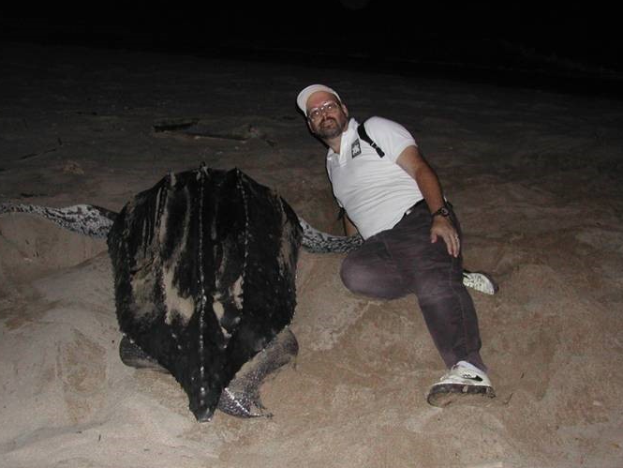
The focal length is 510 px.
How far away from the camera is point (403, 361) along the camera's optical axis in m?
2.33

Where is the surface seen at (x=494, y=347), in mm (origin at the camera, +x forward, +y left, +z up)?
(2382, -852, -529)

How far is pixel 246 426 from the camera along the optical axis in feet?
6.47

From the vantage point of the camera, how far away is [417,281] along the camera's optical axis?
2.47 metres

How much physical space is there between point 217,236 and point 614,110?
6483mm

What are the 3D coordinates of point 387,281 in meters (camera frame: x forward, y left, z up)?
(2.63, -0.39, -0.25)

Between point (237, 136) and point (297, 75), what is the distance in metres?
3.91

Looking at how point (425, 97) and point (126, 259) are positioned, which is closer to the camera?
point (126, 259)

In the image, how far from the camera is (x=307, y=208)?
11.8ft

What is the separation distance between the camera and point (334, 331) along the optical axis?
8.23 ft

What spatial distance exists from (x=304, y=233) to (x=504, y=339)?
1211 mm

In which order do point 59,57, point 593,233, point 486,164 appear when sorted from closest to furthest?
point 593,233 → point 486,164 → point 59,57

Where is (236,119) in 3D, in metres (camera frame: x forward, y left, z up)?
(5.37, 0.79, 1.20)

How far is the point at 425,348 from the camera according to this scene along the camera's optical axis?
7.87ft

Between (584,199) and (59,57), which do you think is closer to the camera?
(584,199)

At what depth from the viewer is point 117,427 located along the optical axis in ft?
6.22

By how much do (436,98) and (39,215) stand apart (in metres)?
5.38

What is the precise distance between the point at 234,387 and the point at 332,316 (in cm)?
74

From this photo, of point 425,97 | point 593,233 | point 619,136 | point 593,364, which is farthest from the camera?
point 425,97

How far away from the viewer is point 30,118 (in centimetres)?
504

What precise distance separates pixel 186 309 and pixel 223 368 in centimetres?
29

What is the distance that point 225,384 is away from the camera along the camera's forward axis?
1887 mm

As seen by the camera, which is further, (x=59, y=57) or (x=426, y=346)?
(x=59, y=57)
